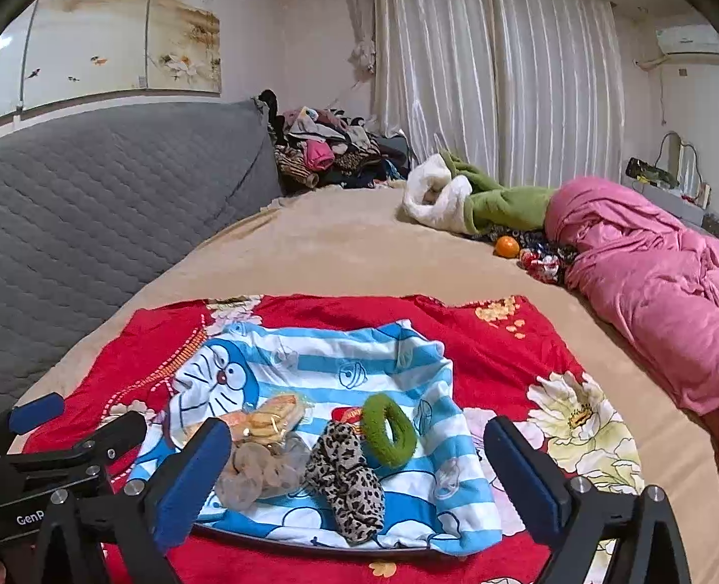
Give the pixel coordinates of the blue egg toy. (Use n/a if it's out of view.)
n/a
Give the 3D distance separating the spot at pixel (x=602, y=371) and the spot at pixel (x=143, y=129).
132.3 centimetres
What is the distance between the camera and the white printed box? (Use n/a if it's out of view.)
n/a
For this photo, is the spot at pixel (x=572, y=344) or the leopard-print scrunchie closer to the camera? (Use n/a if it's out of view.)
the leopard-print scrunchie
